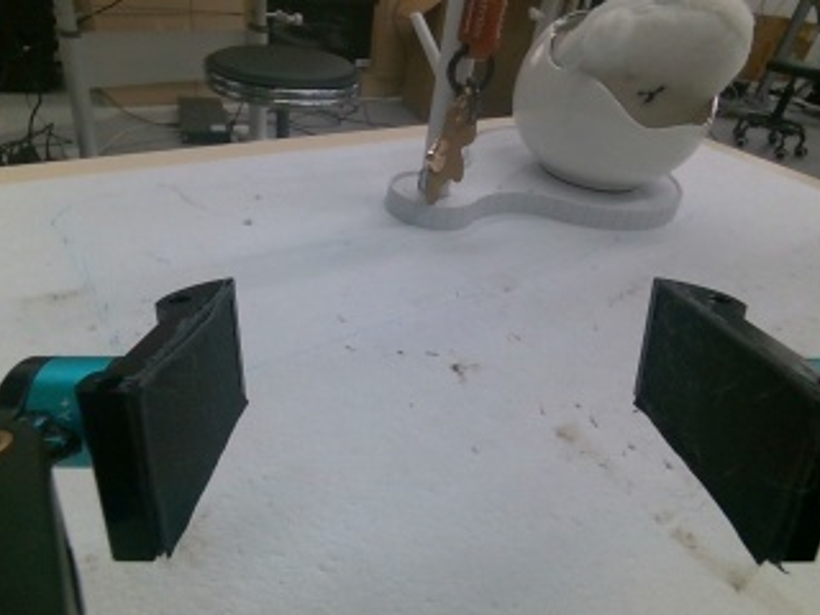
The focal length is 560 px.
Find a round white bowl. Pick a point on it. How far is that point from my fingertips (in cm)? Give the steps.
Where the fingertips would meet: at (443, 338), depth ≈ 11.2 cm
Round white bowl: at (621, 108), depth ≈ 33.5 cm
Forward = object depth - fingertip depth = 33.5 - 11.2 = 22.3 cm
Right of the fingertips ≈ 13.0 cm
Down from the fingertips ≈ -12.6 cm
Distance = √(forward² + right² + down²) = √(22.3² + 13.0² + (-12.6)²) = 28.7 cm
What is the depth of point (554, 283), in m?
0.306
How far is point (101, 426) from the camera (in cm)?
6.8
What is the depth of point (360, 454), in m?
0.189
